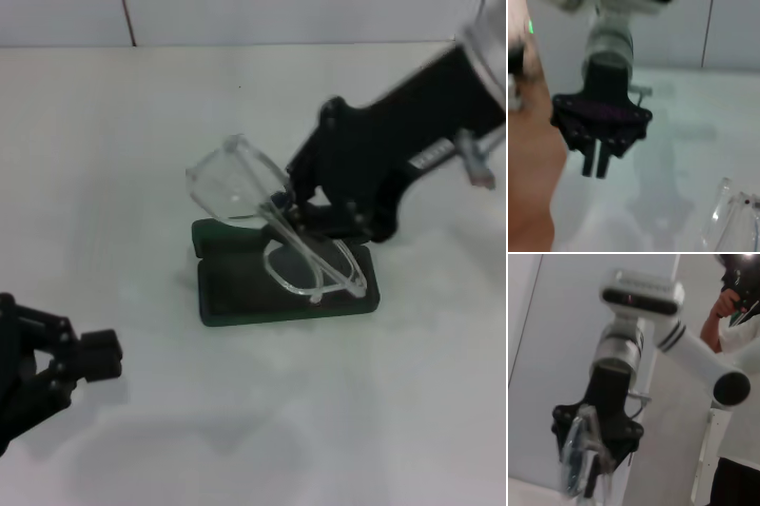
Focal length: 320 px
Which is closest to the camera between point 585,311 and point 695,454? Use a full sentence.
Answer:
The nearer to the camera, of point 585,311 and point 695,454, is point 585,311.
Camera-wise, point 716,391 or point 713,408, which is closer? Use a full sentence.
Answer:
Comparing point 716,391 and point 713,408, the smaller distance from the camera belongs to point 716,391.
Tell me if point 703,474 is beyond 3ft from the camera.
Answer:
yes
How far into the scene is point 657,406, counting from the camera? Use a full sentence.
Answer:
Measured from the camera, point 657,406 is 6.2ft away.
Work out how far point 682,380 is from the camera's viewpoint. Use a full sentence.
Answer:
Looking through the camera, point 682,380 is about 6.3ft away.
